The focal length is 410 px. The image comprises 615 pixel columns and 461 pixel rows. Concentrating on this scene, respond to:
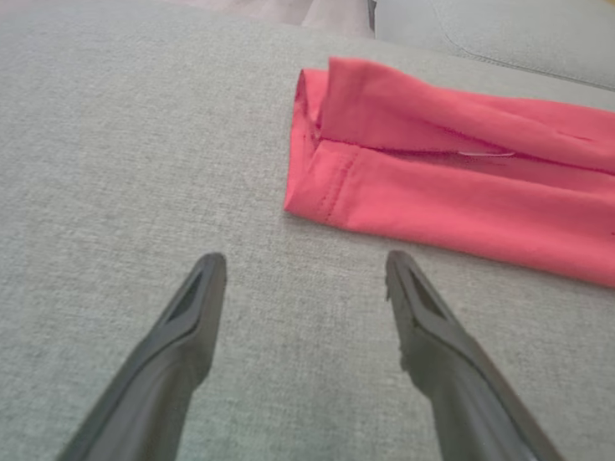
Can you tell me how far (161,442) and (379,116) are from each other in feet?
0.50

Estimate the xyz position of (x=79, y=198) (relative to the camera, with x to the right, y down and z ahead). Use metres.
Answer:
(-0.090, -0.013, 0.161)

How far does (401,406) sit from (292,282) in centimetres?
5.4

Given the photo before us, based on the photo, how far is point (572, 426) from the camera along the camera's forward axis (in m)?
0.13

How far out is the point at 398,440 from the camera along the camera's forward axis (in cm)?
11.9

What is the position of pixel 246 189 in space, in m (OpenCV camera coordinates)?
(-0.026, -0.018, 0.177)

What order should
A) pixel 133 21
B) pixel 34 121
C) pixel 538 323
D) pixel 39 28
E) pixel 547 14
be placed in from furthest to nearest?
pixel 547 14
pixel 133 21
pixel 39 28
pixel 34 121
pixel 538 323

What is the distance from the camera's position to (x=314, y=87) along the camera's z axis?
212 millimetres

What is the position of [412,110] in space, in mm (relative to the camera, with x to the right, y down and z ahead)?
(45, -52, 178)

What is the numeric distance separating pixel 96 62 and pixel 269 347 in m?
0.22

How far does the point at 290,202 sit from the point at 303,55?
0.574 feet

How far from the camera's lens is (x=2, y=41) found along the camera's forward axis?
0.26m

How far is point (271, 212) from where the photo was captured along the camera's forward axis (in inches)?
6.69

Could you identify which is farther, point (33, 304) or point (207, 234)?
point (207, 234)

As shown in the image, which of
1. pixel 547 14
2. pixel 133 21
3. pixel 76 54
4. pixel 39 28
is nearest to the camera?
pixel 76 54

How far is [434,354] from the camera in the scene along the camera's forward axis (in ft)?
0.26

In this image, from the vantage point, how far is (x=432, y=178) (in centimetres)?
17.7

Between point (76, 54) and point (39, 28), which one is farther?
point (39, 28)

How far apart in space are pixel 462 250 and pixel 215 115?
0.14 meters

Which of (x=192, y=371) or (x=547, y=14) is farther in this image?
(x=547, y=14)

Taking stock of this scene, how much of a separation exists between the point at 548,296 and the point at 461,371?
0.360 ft

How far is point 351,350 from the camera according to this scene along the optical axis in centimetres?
13.4

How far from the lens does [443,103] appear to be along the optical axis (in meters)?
0.18
